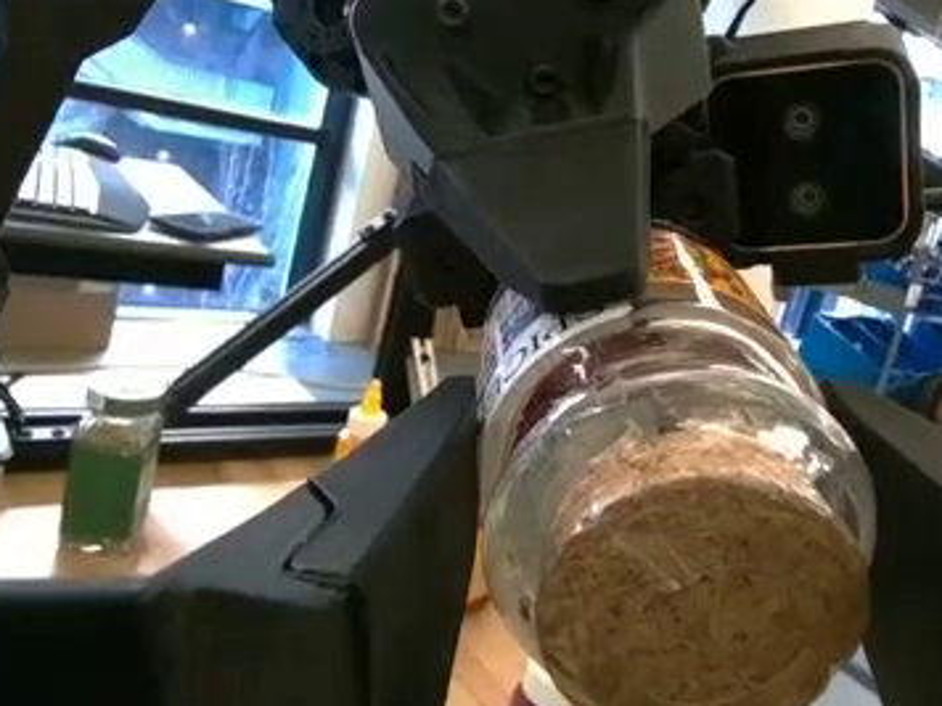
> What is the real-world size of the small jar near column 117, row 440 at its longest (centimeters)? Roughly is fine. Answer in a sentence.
In the real world, the longest dimension of the small jar near column 117, row 440 is about 11 cm.
